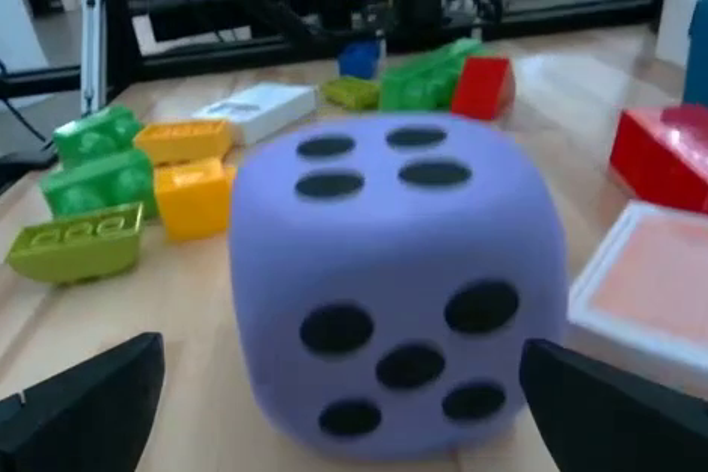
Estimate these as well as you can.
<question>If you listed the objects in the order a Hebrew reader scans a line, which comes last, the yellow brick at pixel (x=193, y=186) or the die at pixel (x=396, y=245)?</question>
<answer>the yellow brick</answer>
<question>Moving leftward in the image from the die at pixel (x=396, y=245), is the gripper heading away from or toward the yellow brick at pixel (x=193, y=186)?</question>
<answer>toward</answer>
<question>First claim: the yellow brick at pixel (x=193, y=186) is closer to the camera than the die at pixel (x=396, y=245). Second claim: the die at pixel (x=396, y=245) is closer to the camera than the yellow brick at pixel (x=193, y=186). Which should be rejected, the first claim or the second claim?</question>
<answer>the first claim</answer>
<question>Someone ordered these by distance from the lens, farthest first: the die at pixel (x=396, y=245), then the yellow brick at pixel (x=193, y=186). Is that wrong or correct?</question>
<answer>wrong</answer>
